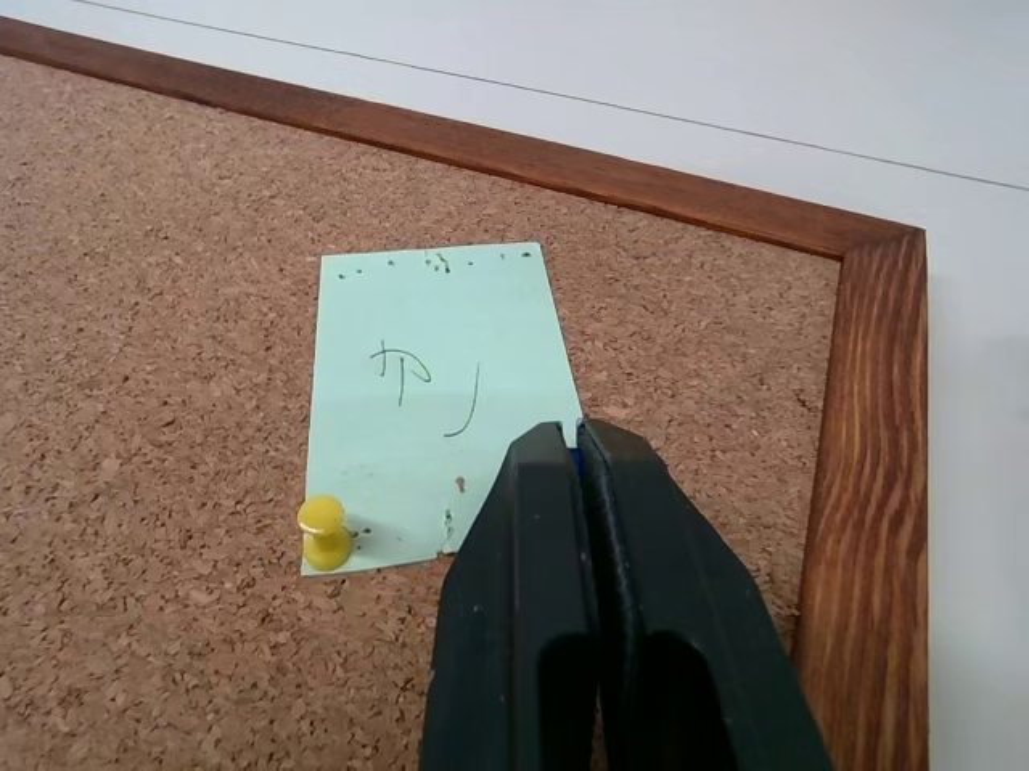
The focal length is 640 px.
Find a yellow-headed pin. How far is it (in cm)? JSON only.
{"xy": [323, 521], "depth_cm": 9.4}
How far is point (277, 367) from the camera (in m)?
0.126
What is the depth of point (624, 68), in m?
0.234
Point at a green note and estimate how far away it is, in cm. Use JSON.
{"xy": [442, 394], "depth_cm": 12.3}
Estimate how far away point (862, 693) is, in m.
0.089
